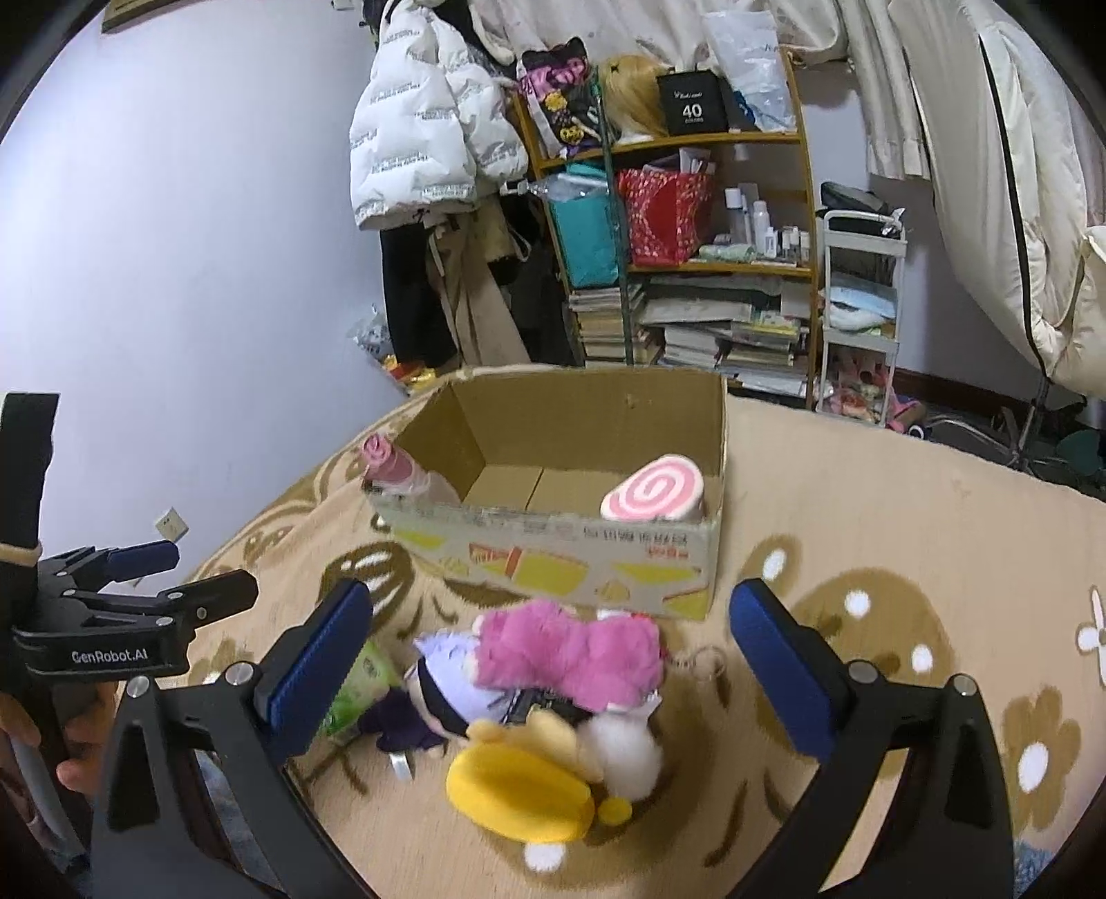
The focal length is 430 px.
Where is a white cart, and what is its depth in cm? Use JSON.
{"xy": [861, 312], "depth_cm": 72.2}
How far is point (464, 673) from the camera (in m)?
0.21
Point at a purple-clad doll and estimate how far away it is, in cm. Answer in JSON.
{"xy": [443, 685], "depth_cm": 22.0}
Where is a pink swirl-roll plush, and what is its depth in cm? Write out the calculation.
Location: (654, 498)
Endpoints: (613, 489), (704, 487)
Size in the image = √((704 − 613)² + (489 − 487)²) = 91 px
Actual size ≈ 6.4 cm
Depth = focal length × actual size / size in the image = 430 × 6.4 / 91 = 30.2 cm
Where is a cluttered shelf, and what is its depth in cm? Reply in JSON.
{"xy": [685, 229], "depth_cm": 88.2}
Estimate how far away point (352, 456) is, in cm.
57.6
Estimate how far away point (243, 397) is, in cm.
101.4
